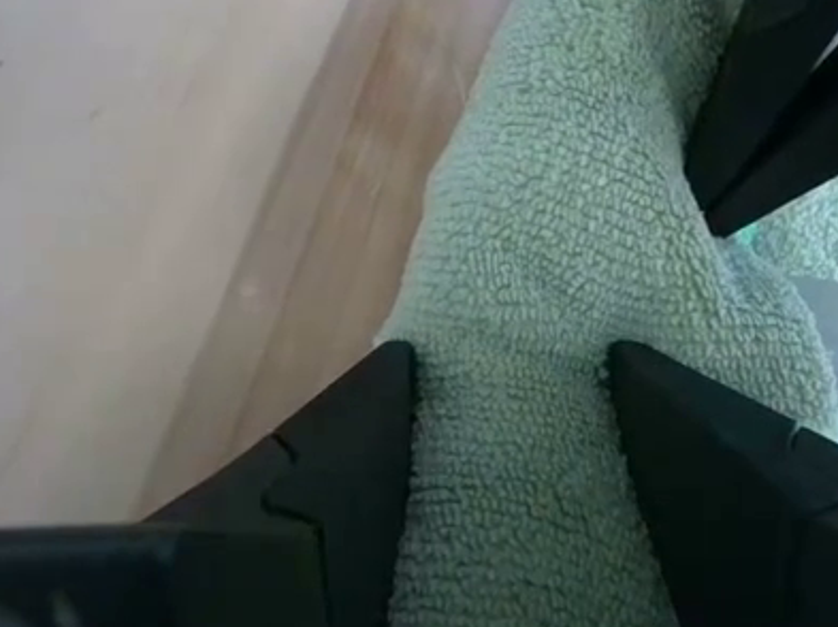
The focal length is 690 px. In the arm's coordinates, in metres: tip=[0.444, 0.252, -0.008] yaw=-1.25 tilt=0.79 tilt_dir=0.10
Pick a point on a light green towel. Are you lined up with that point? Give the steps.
Light green towel: at (566, 263)
Going straight down, the gripper lands at: (529, 374)
Error right in the picture ≈ 0.004 m
Error up in the picture ≈ 0.015 m
Picture right, in the arm's axes = (cos(yaw), sin(yaw)) = (cos(-1.25), sin(-1.25)) = (0.315, -0.949)
Picture up, in the arm's axes = (-sin(yaw), cos(yaw)) = (0.949, 0.315)
Move = error right × picture right + error up × picture up = 0.004 × (0.315, -0.949) + 0.015 × (0.949, 0.315) = (0.015, 0.001) m
New position = tip + move = (0.444, 0.252) + (0.015, 0.001) = (0.459, 0.253) m
Length of the move = √(0.015² + 0.001²) = 0.015 m
Lined up (within 0.02 m)? 0.015 < 0.02, so yes
